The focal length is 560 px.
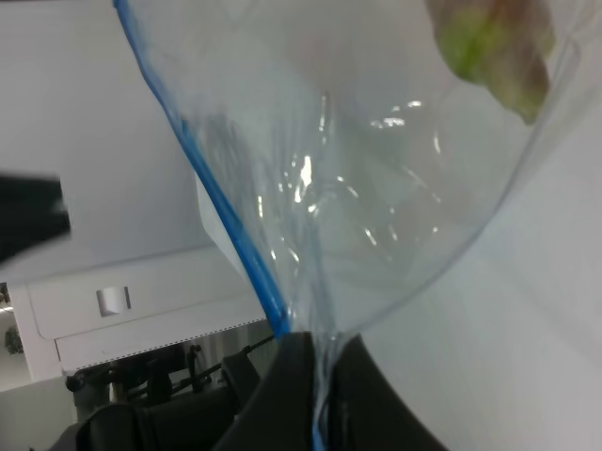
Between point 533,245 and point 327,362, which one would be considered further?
point 533,245

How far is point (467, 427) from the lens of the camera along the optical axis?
328mm

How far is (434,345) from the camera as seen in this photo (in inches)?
13.47

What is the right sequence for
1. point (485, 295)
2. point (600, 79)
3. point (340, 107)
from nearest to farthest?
point (600, 79)
point (485, 295)
point (340, 107)

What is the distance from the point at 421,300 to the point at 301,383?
0.263 m

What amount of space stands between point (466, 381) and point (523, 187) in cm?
12.4

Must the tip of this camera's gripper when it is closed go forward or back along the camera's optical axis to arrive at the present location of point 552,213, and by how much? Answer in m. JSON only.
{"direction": "forward", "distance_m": 0.118}

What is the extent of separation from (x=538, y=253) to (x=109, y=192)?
0.757 meters

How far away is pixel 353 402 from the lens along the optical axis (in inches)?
3.49

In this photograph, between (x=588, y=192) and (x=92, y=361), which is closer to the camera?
(x=588, y=192)

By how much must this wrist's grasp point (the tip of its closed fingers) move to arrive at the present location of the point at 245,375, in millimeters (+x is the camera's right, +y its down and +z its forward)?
(-65, 135, 526)

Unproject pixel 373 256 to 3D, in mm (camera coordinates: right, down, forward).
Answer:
(48, 17, 362)

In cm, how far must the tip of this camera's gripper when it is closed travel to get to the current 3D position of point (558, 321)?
16.7

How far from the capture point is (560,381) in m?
0.254

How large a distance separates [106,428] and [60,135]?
41.2 cm

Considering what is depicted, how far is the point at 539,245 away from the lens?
248 mm

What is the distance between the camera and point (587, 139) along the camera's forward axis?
0.702ft

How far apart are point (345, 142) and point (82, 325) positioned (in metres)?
1.451

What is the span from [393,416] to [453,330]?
24.8 cm

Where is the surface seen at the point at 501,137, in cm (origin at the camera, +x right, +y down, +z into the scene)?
(9.4, -4.3, 26.4)

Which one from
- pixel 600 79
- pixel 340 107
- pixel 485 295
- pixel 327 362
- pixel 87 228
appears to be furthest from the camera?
pixel 87 228

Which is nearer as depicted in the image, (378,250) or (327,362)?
(327,362)

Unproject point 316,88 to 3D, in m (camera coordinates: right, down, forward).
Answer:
(0.012, -0.097, 0.390)

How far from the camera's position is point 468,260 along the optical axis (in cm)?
29.7

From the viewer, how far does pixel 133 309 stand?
1640mm

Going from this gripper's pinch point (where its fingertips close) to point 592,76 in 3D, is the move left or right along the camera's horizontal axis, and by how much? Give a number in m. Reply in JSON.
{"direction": "right", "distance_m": 0.102}

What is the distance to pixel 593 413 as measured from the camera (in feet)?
0.785
